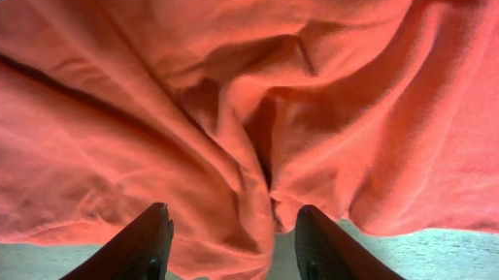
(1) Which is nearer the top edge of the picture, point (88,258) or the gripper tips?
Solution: the gripper tips
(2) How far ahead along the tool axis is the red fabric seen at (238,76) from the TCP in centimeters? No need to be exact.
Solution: 8 centimeters
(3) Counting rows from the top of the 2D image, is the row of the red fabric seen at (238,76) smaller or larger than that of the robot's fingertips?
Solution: smaller
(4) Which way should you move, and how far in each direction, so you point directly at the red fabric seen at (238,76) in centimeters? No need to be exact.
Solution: 0 centimeters right and 2 centimeters up
